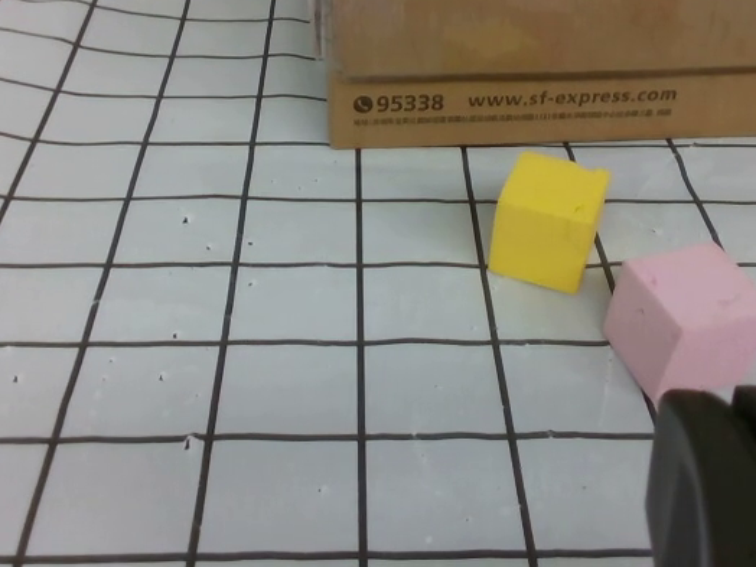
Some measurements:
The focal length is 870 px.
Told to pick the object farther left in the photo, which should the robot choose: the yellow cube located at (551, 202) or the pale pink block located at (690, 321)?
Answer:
The yellow cube
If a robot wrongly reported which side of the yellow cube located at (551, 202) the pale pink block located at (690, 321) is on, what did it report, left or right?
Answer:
Left
